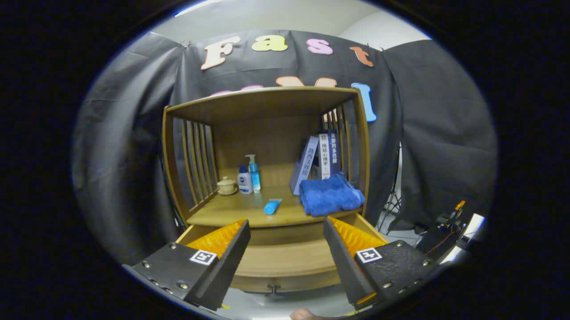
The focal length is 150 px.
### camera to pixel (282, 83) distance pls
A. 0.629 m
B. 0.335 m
A

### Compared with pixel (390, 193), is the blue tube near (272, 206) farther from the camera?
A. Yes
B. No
B

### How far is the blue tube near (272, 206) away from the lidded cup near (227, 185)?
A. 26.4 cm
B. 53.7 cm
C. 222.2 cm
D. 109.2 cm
A

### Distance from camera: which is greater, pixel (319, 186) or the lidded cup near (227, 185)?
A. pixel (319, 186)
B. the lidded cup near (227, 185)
B

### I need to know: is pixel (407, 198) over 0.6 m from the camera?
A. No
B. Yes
B

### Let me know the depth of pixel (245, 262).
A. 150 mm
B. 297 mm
B

